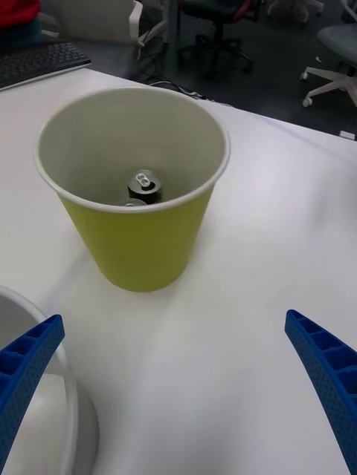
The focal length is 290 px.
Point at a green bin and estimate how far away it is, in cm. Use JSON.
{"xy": [141, 237], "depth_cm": 30.4}
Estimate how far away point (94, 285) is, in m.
0.461
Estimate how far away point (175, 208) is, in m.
0.271
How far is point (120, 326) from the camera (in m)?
0.426
